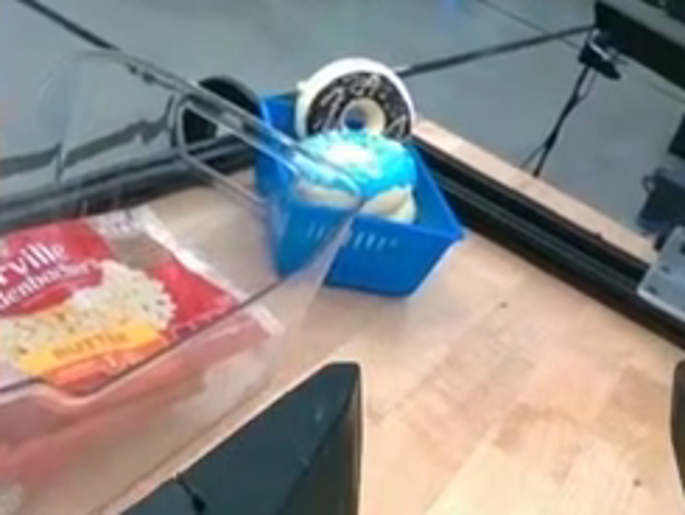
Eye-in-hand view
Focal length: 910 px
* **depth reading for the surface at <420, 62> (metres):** 4.00
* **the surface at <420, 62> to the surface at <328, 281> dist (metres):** 3.58
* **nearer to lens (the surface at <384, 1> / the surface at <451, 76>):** surface at <451, 76>
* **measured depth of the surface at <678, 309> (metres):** 0.64
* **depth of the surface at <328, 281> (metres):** 0.55
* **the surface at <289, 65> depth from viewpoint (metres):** 3.42
